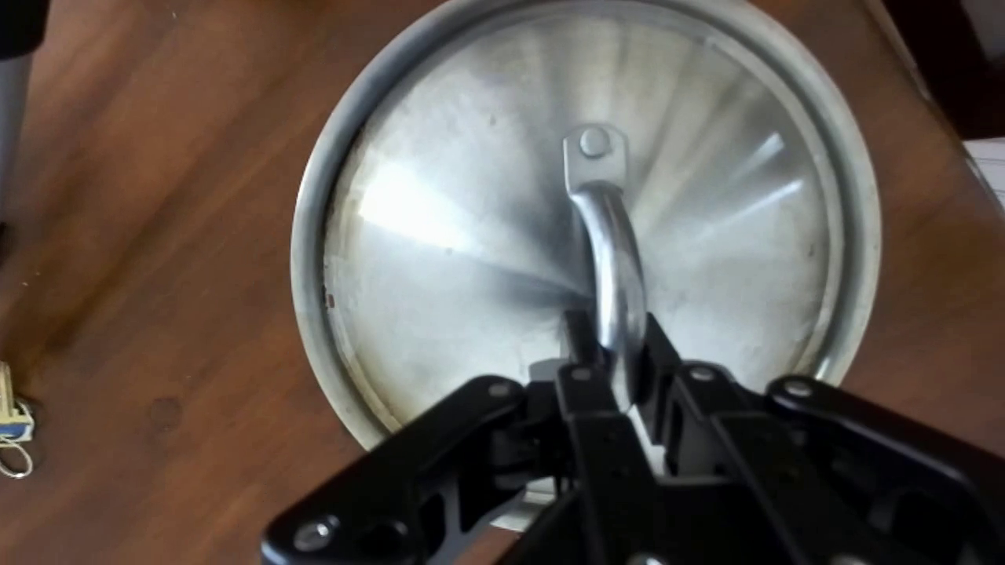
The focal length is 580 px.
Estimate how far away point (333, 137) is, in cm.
18.2
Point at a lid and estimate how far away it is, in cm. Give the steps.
Position in the image: (451, 265)
Edge pixels: (294, 240), (868, 160)
Size in the image = √((868 − 294)² + (240 − 160)²) = 580 px
True size ≈ 18.8 cm
Distance = focal length × true size / size in the image = 580 × 18.8 / 580 = 18.8 cm
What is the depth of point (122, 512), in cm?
32.5
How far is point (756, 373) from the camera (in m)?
0.198
